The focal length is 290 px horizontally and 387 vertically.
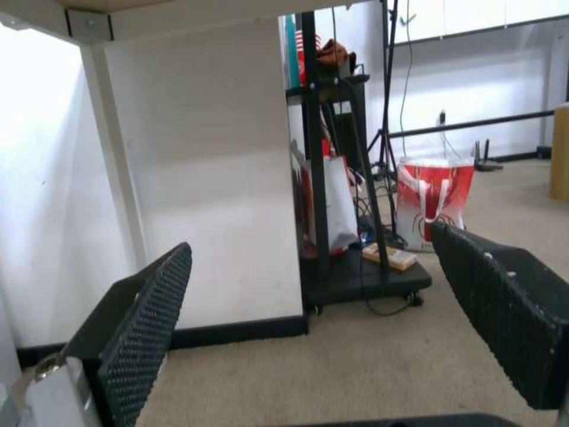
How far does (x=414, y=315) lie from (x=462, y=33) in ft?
7.579

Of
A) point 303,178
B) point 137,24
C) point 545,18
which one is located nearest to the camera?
point 137,24

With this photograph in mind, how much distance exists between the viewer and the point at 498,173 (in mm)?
2532

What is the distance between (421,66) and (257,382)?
9.289 feet

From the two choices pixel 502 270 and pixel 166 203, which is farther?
pixel 166 203

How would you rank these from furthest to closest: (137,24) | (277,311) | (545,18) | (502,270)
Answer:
(545,18)
(277,311)
(137,24)
(502,270)

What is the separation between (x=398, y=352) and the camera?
0.795 m

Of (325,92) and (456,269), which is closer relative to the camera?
(456,269)

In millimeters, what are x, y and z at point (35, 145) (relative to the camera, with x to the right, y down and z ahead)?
(-742, -170, 839)

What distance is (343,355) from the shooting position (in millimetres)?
811

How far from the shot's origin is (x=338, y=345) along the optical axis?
0.852 m

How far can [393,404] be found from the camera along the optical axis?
64.9 cm

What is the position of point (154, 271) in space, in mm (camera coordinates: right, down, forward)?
(-45, 13, 99)

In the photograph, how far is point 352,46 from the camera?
2678 millimetres

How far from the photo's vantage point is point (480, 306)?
93 mm

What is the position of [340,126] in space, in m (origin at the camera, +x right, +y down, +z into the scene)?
(0.521, -0.679, 2.767)

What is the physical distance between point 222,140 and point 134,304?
77.4cm

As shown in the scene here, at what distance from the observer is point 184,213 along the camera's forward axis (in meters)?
0.872

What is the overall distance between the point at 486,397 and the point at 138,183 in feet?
3.219

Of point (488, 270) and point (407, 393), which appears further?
point (407, 393)

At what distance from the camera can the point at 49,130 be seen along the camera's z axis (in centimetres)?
83.1

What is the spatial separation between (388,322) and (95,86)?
0.949 metres

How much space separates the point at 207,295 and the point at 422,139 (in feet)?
8.767
